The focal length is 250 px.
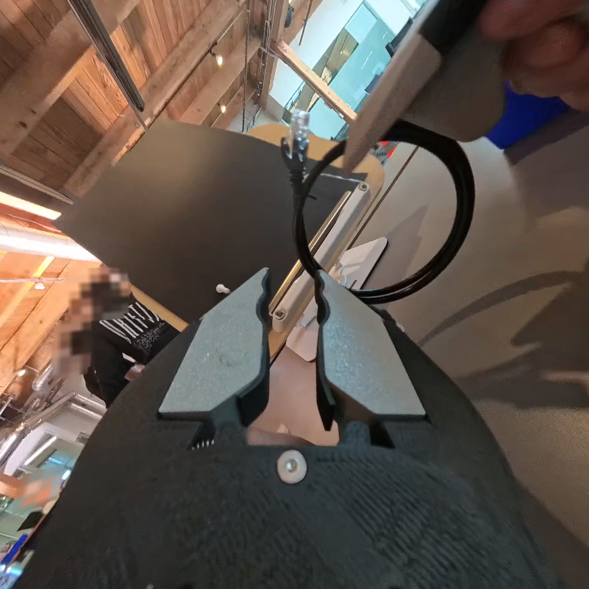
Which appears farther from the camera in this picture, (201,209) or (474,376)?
(201,209)

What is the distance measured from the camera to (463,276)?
0.21 meters

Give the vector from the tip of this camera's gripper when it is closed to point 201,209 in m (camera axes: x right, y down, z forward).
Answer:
(-0.135, -0.109, 0.208)

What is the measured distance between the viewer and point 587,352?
118mm

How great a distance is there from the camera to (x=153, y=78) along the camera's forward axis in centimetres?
347.5

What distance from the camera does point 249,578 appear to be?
0.04 m

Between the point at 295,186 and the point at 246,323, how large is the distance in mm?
109

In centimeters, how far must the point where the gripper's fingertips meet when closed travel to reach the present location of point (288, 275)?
14.4

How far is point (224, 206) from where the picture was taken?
1.160 feet

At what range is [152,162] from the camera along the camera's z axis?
1.424 ft

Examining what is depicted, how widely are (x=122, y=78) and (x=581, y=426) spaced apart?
3.91 metres

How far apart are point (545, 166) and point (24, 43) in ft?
12.21

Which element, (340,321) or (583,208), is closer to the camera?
(340,321)

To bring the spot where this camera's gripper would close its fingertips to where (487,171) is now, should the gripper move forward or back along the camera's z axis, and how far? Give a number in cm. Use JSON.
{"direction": "forward", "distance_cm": 12.0}

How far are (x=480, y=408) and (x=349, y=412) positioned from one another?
121 millimetres

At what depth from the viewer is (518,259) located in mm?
176

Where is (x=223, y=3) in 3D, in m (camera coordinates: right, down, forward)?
(-1.041, -4.268, 3.621)

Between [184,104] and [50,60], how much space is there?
267.4 cm

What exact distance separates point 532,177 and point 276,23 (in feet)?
20.99

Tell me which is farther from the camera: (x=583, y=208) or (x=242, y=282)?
(x=242, y=282)

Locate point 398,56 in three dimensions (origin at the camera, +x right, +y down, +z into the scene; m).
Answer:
(0.044, -0.102, 0.106)

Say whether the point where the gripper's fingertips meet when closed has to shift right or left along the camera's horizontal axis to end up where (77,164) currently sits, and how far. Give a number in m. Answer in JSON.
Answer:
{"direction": "left", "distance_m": 2.890}

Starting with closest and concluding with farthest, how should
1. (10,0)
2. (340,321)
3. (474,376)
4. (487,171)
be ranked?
(340,321)
(474,376)
(487,171)
(10,0)

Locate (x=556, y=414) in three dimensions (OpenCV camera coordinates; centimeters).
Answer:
(12.1, 5.5, 11.4)

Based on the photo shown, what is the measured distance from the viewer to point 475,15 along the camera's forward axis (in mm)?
95

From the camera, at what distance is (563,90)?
0.401 feet

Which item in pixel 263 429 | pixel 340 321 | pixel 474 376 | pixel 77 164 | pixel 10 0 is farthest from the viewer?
pixel 77 164
